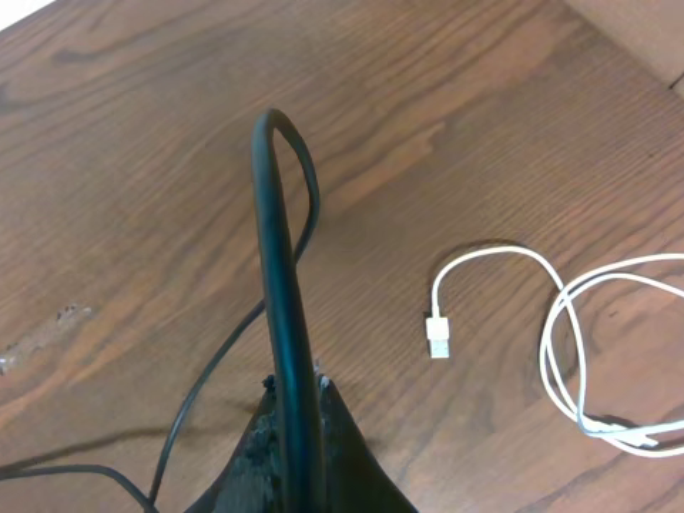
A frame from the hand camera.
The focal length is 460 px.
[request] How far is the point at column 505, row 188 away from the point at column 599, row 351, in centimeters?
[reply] approx. 12.6 cm
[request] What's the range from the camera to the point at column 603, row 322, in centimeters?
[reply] approx. 32.3 cm
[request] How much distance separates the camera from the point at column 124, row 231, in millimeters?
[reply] approx. 345 mm
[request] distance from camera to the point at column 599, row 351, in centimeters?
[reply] approx. 31.7 cm
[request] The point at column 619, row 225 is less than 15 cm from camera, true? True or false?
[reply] false
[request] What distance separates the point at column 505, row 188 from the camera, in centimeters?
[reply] approx. 35.5 cm
